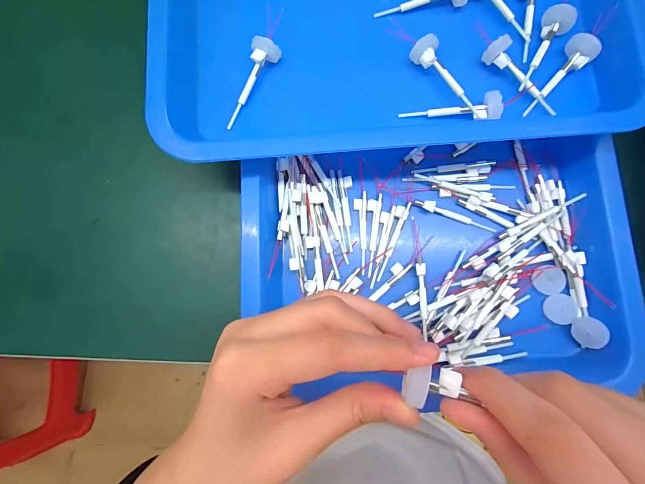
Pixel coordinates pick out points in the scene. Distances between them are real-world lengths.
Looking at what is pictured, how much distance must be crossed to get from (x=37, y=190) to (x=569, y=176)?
0.637 metres

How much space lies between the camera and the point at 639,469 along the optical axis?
11.2cm

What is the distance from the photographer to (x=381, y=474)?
0.380m

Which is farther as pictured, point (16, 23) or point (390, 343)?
point (16, 23)

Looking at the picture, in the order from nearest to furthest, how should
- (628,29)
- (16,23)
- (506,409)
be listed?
(506,409) < (628,29) < (16,23)

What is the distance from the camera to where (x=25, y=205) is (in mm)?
491

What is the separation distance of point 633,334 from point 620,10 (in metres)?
0.212

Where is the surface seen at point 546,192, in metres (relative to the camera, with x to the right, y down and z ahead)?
(0.169, -0.038, 0.254)

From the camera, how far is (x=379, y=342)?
0.142 meters

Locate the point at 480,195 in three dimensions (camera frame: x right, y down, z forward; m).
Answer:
(0.118, -0.035, 0.253)

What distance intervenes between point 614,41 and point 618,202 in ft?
0.355

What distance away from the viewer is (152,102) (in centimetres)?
22.0

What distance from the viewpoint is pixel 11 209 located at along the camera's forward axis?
1.558 feet

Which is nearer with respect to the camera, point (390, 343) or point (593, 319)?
point (390, 343)

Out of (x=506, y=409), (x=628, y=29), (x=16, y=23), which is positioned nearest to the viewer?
(x=506, y=409)

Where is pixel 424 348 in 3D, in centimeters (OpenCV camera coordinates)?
(4.2, 4.3, 14.5)

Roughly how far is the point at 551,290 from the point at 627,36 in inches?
6.94

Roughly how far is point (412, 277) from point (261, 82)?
7.10 inches

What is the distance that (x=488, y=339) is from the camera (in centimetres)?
24.7

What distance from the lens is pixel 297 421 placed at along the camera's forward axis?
154 mm

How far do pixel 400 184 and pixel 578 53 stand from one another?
5.93 inches

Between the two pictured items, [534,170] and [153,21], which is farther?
[534,170]

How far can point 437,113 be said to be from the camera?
0.764 ft
